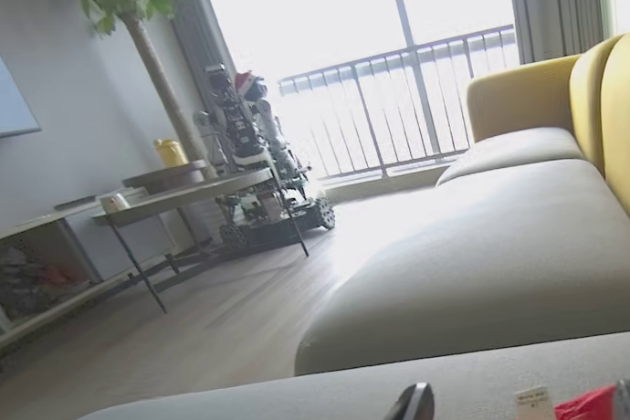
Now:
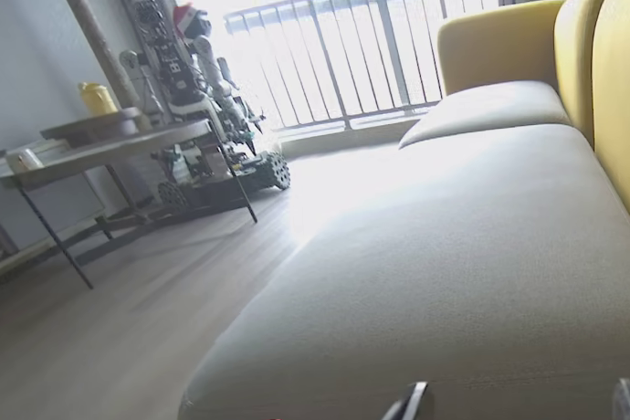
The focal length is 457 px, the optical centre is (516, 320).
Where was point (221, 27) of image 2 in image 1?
[275, 91]
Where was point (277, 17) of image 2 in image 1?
[323, 81]
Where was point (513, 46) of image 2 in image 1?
[534, 97]
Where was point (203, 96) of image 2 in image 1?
[262, 149]
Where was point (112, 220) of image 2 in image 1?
[179, 257]
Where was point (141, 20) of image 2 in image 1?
[212, 86]
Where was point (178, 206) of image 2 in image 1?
[237, 244]
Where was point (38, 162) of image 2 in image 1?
[126, 203]
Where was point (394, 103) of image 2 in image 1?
[426, 152]
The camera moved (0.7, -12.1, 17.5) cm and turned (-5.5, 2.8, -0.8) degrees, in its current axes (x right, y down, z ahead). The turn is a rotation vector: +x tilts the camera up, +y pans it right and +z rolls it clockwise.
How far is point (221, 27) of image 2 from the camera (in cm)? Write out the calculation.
In image 1: (275, 91)
Lens distortion: too large to triangulate
Estimated depth ≈ 276.9 cm
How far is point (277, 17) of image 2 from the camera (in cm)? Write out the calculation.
In image 1: (323, 81)
Lens distortion: too large to triangulate
Estimated depth ≈ 283.6 cm
